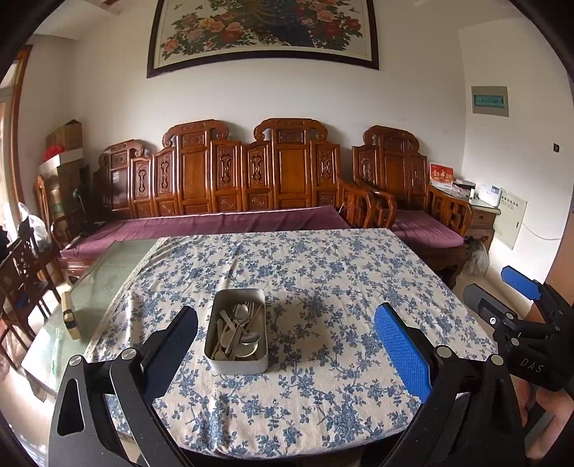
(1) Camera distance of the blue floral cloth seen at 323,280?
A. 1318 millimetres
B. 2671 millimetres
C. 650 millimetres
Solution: C. 650 millimetres
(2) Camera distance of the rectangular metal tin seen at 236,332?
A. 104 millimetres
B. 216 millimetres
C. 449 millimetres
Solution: C. 449 millimetres
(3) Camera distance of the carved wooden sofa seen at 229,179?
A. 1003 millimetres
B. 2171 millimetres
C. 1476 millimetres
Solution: C. 1476 millimetres
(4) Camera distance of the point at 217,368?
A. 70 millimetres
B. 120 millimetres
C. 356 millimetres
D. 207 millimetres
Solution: C. 356 millimetres
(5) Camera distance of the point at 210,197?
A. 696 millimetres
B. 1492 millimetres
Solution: B. 1492 millimetres
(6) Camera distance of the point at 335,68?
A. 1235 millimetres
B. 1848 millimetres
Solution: A. 1235 millimetres
